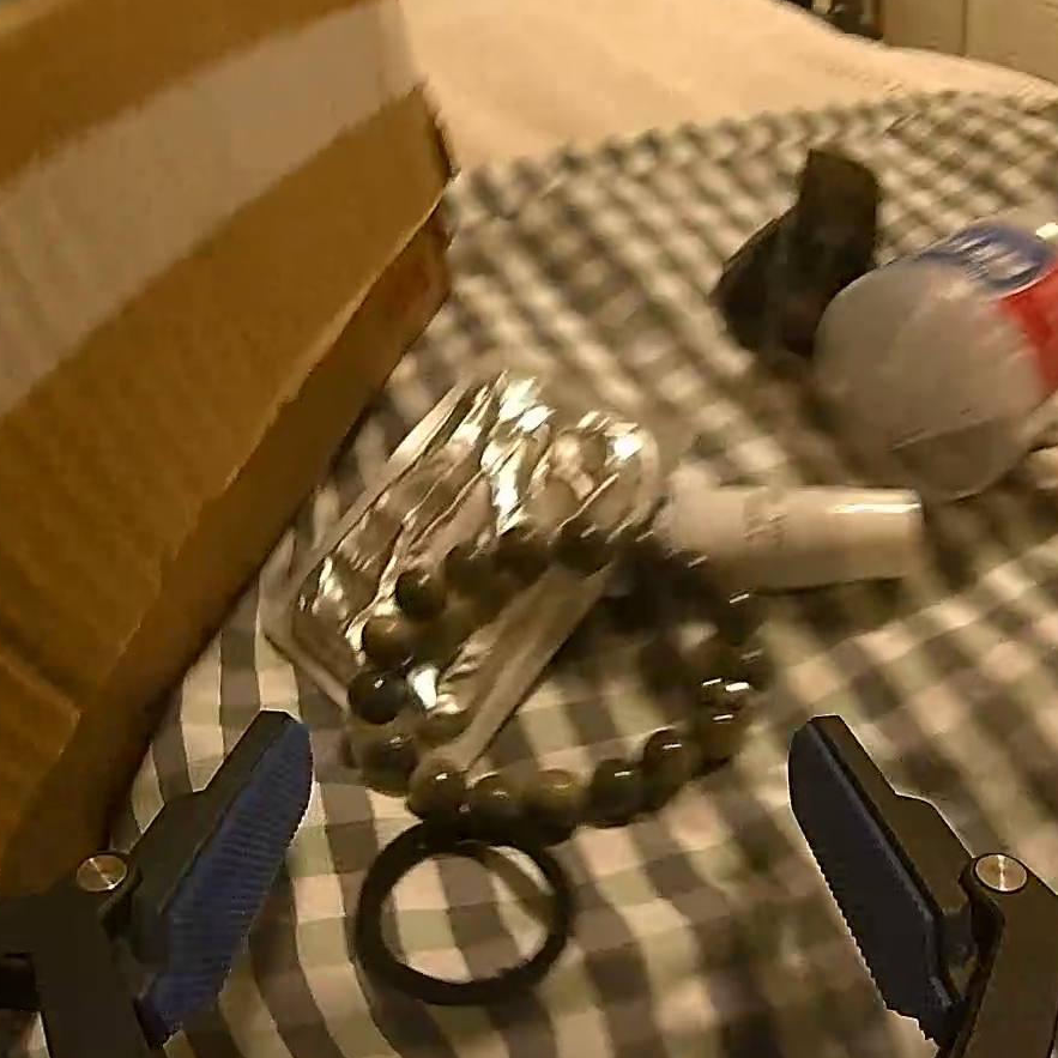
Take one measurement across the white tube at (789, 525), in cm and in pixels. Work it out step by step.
Actual size ≈ 2.3 cm
Edges: (782, 590), (794, 487)
Size in the image = √((794 - 782)² + (590 - 487)²) = 104 px
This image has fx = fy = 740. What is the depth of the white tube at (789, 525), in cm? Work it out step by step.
Depth = focal length · actual size / size in the image = 740 · 2.3 / 104 = 16.4 cm
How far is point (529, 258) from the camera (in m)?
0.257
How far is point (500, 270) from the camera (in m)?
0.256
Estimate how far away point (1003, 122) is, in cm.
24.8
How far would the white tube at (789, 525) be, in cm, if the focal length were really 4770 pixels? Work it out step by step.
Depth = focal length · actual size / size in the image = 4770 · 2.3 / 104 = 105.5 cm
